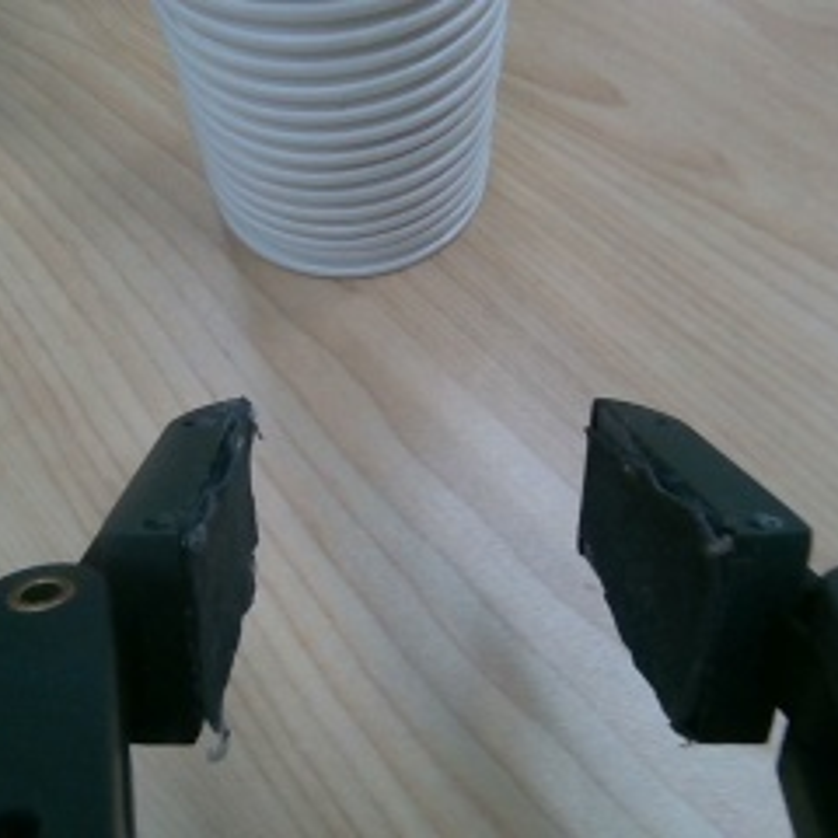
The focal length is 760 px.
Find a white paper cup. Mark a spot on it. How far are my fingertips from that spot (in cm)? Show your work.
Where the fingertips would meet: pixel (418, 462), depth ≈ 11.2 cm
White paper cup: pixel (340, 89), depth ≈ 13.6 cm
Ahead = object depth − fingertip depth = 13.6 − 11.2 = 2.4 cm
Right of the fingertips ≈ -1.2 cm
Down from the fingertips ≈ -6.6 cm
Straight-line distance = √(ahead² + right² + down²) = √(2.4² + (-1.2)² + (-6.6)²) = 7.1 cm
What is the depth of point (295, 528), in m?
0.159
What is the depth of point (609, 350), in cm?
17.3
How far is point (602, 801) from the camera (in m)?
0.133
